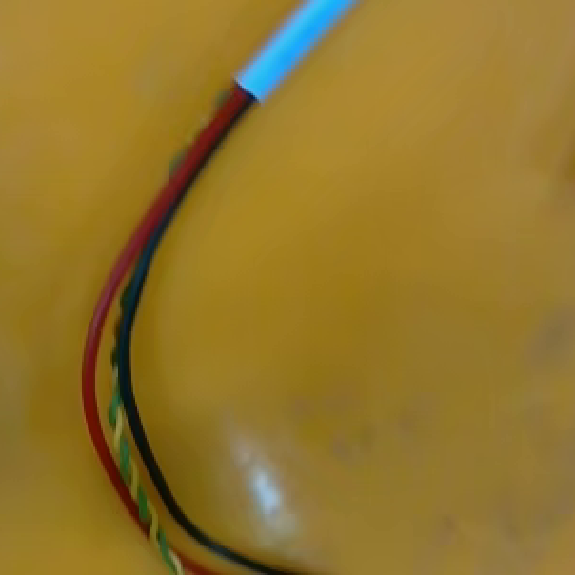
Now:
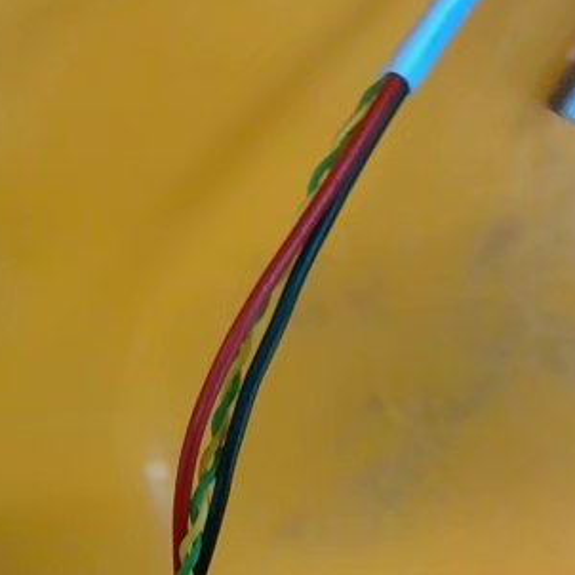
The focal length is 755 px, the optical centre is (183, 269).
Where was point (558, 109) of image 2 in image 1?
out of view
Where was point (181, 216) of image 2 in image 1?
[190, 362]
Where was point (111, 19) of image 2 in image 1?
[76, 175]
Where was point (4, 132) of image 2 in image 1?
out of view
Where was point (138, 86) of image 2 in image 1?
[117, 238]
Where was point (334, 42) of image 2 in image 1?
[324, 159]
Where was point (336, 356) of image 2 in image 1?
[391, 483]
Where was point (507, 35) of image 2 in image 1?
[523, 117]
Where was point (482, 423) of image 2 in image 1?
out of view
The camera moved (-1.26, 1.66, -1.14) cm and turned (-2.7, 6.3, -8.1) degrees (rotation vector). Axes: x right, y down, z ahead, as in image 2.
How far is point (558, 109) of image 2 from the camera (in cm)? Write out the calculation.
Match in image 1: out of view, so can't triangulate
Depth ~ 11.6 cm
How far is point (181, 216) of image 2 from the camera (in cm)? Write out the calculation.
Match in image 1: (190, 362)
Lens distortion: small
Corrected for the turn = (190, 362) rotated by (2.7, -6.3, 8.1) degrees = (96, 321)
Parallax in y = 321 - 216 = 105 px
Pixels from centre = 321 - 269 = 52 px
Depth = (focal length * move down - pixels from centre * move ahead) / parallax = (755 * 1.66 - 52 * (-1.14)) / 105 = (1253.3 - (-59.28)) / 105 = 1312.58 / 105 = 12.5 cm
